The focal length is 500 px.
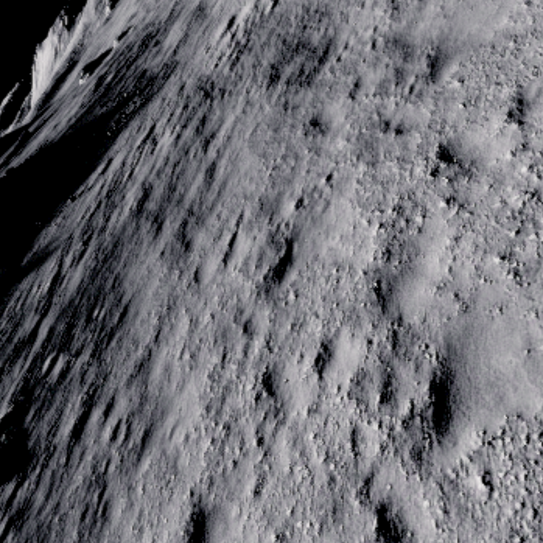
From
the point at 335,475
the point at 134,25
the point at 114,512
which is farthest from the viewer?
the point at 134,25

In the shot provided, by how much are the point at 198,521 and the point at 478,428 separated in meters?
4.22

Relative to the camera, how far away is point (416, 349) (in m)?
5.71

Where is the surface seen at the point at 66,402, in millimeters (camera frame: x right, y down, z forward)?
(-5002, 3183, 12051)

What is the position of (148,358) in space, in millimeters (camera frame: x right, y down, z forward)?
(-2590, 1835, 10421)

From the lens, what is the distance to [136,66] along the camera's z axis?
3201cm

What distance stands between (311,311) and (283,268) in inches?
53.1

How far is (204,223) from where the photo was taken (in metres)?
11.9

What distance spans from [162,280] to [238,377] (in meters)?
4.71

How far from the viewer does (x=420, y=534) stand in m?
4.62

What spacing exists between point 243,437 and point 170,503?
1676mm

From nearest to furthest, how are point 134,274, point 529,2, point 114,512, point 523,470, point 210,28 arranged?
point 523,470 < point 529,2 < point 114,512 < point 134,274 < point 210,28

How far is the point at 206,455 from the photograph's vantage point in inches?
296

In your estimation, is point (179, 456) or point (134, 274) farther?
point (134, 274)

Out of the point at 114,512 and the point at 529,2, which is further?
the point at 114,512

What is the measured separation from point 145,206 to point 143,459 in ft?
29.1

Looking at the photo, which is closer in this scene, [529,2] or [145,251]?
[529,2]

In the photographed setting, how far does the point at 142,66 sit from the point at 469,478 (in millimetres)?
30823

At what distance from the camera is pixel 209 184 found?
12.9m

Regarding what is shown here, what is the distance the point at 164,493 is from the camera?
777 centimetres

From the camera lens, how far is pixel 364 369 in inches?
241

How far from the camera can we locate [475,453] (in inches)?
182

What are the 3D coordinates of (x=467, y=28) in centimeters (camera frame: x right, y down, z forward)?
(319, -395, 818)
